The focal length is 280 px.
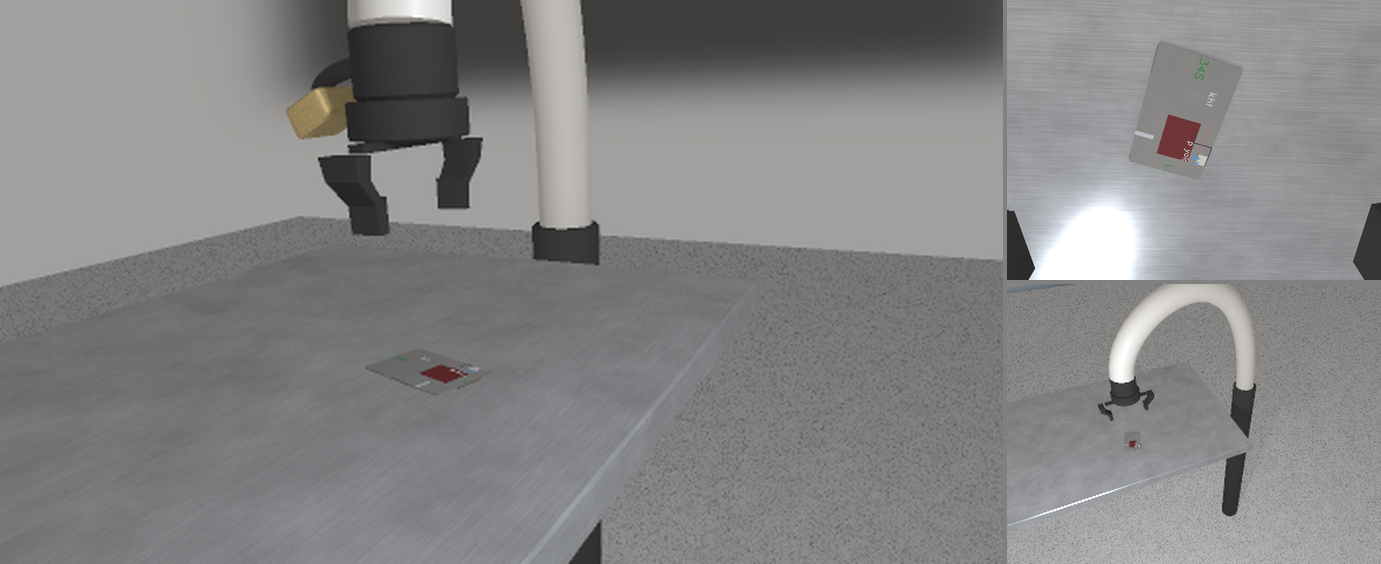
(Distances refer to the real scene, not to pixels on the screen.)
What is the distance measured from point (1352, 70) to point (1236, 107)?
0.243ft

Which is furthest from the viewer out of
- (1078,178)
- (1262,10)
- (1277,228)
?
(1277,228)

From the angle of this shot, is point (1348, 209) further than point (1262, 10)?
Yes

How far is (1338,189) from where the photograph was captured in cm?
21.5

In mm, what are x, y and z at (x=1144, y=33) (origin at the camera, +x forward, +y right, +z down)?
(165, -29, -62)

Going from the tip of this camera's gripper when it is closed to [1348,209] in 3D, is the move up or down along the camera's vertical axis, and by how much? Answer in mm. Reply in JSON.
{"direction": "down", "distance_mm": 26}

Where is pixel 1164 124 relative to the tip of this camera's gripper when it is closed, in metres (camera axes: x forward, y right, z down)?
(0.104, -0.020, -0.040)

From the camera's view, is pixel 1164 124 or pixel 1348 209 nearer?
pixel 1164 124

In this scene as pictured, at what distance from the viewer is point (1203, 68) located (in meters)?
0.173

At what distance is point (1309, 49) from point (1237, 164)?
0.089 meters

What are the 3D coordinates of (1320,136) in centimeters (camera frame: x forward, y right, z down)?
(19.5, 8.7, -0.2)

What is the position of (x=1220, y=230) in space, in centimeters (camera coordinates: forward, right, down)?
(23.3, 2.2, 7.4)

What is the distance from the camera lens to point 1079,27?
0.536 ft

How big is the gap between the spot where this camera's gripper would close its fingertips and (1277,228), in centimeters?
16.7

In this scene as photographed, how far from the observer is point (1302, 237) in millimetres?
237

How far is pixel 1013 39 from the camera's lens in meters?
0.166

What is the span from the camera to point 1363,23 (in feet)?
0.535

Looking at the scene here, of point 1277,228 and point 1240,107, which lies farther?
point 1277,228

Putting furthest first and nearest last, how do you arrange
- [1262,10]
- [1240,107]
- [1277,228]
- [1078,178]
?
1. [1277,228]
2. [1078,178]
3. [1240,107]
4. [1262,10]

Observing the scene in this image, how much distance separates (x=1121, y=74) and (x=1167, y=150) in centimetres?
5.9

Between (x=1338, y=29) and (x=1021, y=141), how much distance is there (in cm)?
21.6

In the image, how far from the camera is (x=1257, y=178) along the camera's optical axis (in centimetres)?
21.0

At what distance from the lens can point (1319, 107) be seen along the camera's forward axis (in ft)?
0.610

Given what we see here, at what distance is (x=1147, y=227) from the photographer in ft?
0.759

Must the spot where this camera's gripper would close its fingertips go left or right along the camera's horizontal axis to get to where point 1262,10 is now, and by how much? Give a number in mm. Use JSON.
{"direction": "right", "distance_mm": 38}

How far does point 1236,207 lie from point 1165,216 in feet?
0.186

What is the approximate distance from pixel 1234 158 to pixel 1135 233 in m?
0.105
